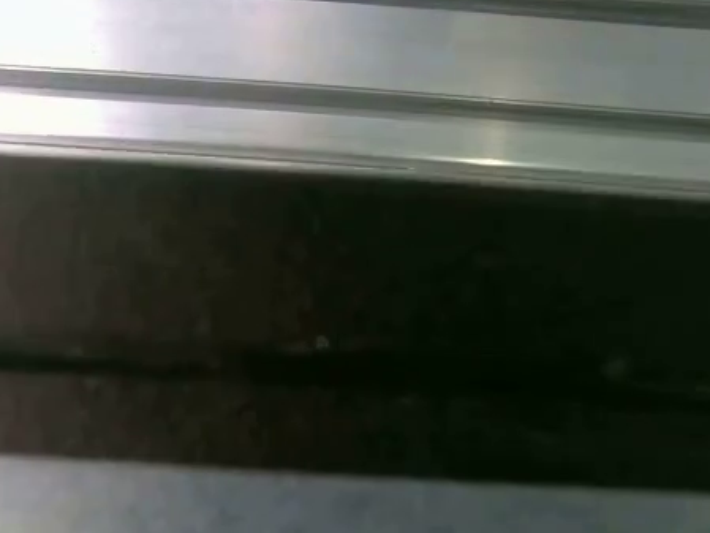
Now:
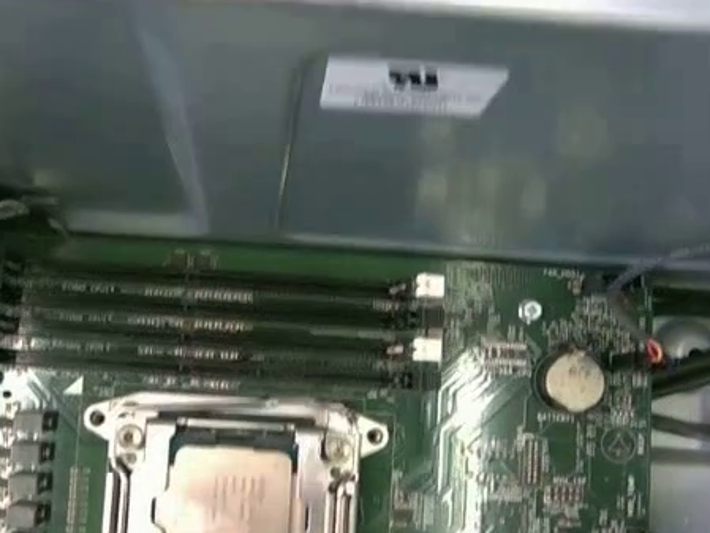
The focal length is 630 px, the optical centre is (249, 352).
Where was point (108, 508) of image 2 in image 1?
out of view
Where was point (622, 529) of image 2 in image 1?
out of view
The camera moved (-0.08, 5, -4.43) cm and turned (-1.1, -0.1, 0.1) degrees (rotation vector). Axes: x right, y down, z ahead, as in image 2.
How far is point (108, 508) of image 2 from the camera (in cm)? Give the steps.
Same point in image 1: out of view, so can't triangulate
Depth by eye ≈ 20.7 cm
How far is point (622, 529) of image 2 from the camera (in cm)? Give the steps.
Same point in image 1: out of view, so can't triangulate
Depth by eye ≈ 21.2 cm
